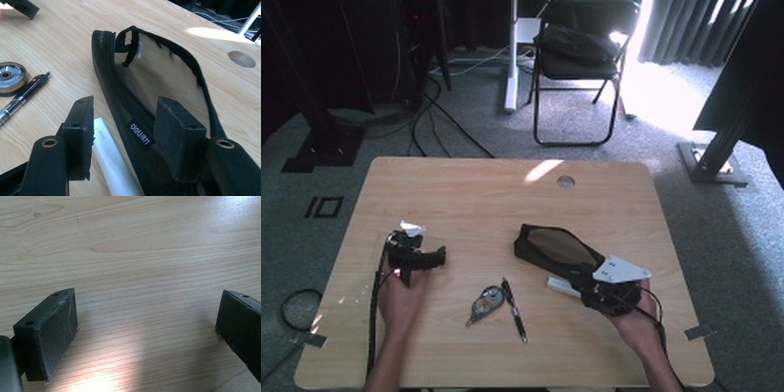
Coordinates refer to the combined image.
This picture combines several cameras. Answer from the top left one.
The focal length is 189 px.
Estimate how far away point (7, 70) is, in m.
0.23
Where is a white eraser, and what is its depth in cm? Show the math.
Position in the image: (114, 166)
Edges: (101, 170), (124, 158)
Size in pixels = √((124 - 101)² + (170 - 158)²) = 26 px
Real size ≈ 2.3 cm
Distance from the camera = focal length × real size / size in pixels = 189 × 2.3 / 26 = 16.7 cm
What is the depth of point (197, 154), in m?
0.07
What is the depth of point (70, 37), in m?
0.32
